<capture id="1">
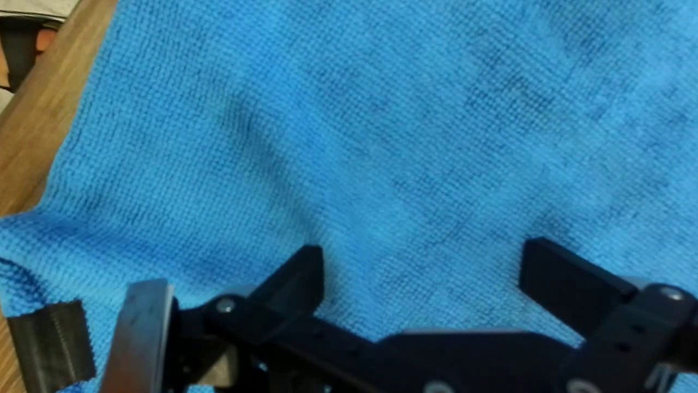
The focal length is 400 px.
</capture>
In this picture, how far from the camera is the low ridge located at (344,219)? 14.3 cm
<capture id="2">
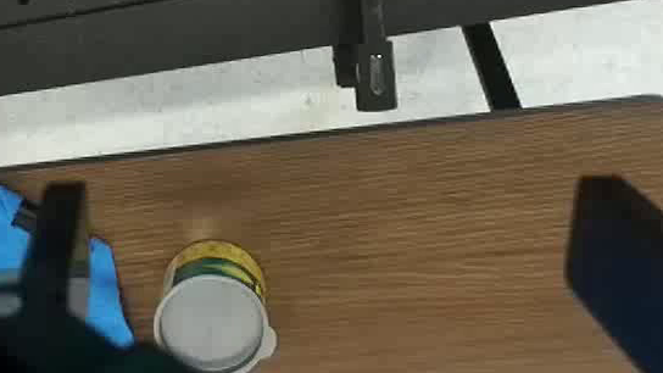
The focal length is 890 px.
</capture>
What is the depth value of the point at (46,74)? 45.5 cm
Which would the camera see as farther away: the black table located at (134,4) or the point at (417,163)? the point at (417,163)
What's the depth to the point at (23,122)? 116.8 cm
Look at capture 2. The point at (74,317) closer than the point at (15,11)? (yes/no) yes
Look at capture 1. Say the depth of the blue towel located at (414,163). 13.9 cm
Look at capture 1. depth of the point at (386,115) 13.5 cm
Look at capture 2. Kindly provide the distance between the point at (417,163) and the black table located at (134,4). 19.7 cm
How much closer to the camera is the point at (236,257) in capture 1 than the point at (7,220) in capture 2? 38.4 cm
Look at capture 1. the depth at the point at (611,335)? 8.6 cm
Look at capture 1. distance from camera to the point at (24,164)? 14.4 cm
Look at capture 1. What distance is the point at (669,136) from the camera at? 13.3 cm
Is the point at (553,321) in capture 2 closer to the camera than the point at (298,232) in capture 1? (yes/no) no
